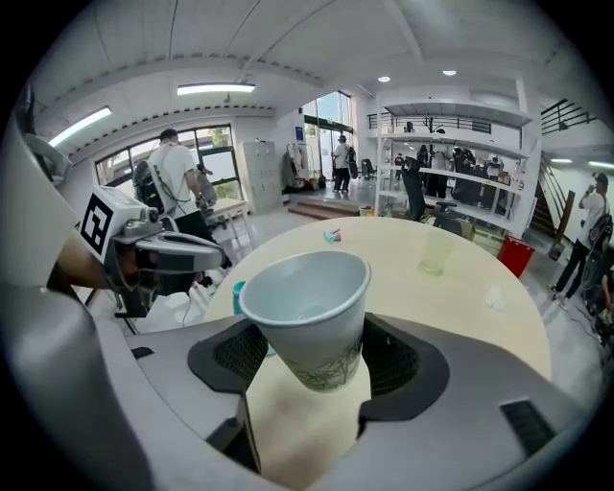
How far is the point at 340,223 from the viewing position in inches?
28.06

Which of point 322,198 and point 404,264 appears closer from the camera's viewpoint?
point 404,264

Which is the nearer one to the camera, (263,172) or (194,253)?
(194,253)

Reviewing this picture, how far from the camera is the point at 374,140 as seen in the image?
19.910 feet

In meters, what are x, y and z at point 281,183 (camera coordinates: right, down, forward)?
(-1.006, -1.938, 4.320)

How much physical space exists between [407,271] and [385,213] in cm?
216.9

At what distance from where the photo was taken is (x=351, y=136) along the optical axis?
559.5cm

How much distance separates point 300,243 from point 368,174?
25.335 feet

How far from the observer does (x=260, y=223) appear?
3219 millimetres

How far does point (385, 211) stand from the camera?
219.1 cm

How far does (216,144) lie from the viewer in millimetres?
2909

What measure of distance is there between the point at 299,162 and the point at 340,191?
154.7 centimetres

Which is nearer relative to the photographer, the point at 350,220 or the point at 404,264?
the point at 404,264

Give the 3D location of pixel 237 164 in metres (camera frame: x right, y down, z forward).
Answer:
(-2.083, -2.210, 3.411)

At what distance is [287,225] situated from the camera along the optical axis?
2.952m

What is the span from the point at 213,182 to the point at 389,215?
13.968 ft

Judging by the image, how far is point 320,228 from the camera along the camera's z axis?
68.0 centimetres
